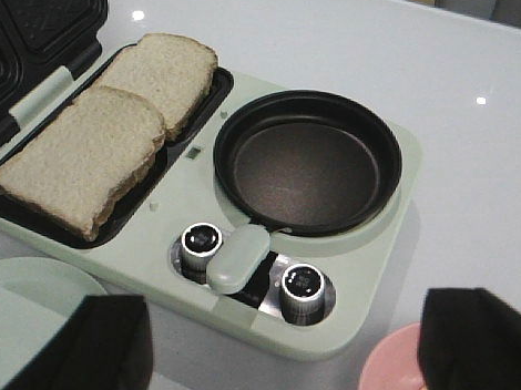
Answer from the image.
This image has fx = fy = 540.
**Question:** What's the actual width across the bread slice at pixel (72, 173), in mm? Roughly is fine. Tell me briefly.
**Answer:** The estimated width of the bread slice at pixel (72, 173) is 134 mm.

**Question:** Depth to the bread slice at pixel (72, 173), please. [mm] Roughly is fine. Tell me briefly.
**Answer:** The bread slice at pixel (72, 173) has a depth from the camera of 452 mm.

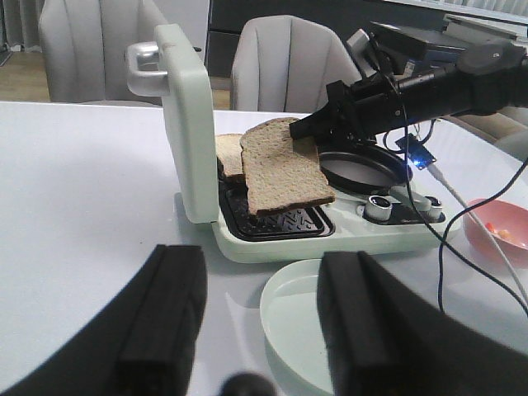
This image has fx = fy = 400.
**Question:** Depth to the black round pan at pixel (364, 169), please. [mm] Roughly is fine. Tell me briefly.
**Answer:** The black round pan at pixel (364, 169) has a depth from the camera of 671 mm.

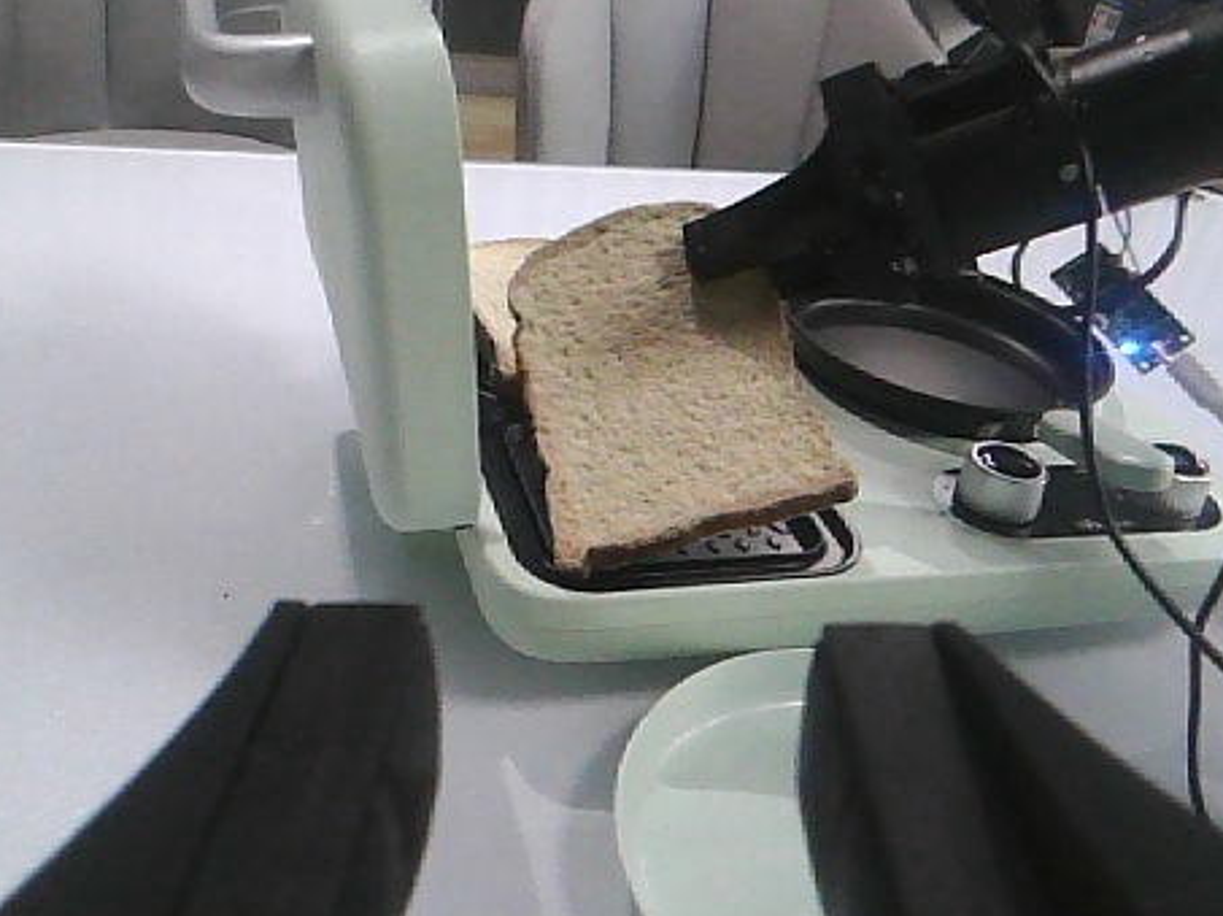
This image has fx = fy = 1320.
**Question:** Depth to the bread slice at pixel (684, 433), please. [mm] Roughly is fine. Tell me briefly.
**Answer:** The bread slice at pixel (684, 433) has a depth from the camera of 458 mm.

